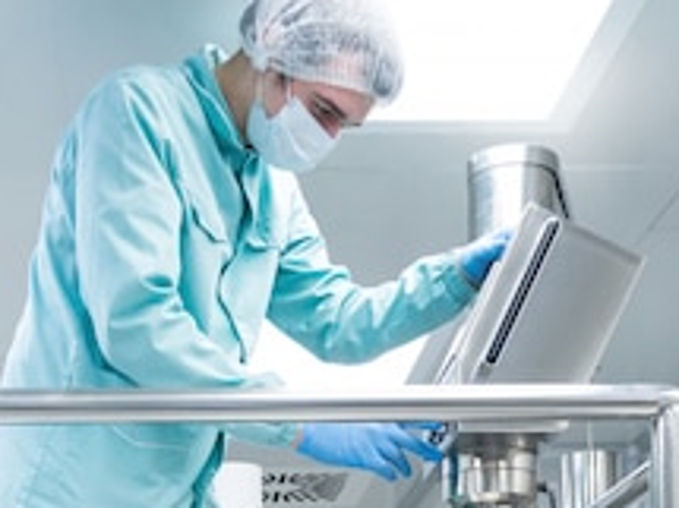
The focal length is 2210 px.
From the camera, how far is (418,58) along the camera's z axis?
3.42 meters

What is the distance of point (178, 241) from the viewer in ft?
7.47

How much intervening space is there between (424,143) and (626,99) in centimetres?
38

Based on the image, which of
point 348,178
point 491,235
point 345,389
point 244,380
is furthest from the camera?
point 348,178

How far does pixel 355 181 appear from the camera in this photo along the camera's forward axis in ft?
13.1

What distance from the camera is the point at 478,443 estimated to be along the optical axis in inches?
84.9

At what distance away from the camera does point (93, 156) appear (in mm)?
2275

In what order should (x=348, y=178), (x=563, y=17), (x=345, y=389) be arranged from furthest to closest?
1. (x=348, y=178)
2. (x=563, y=17)
3. (x=345, y=389)

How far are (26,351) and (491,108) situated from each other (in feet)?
4.71

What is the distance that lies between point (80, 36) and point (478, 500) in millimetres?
1312

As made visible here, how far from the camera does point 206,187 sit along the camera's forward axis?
7.83 ft

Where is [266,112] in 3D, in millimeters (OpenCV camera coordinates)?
(-83, -162, 2532)

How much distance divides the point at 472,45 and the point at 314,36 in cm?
94

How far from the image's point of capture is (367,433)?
2.28 meters

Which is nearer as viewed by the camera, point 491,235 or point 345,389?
point 345,389

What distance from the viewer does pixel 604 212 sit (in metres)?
4.25

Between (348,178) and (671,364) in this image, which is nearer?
(348,178)

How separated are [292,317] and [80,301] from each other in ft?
1.61

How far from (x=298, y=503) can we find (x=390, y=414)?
5683 mm

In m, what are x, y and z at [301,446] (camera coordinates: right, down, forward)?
(-0.04, 0.20, 2.29)

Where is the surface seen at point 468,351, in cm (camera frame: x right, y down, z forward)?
(13, 10, 216)

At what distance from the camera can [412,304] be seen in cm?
260

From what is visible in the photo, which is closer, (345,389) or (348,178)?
(345,389)
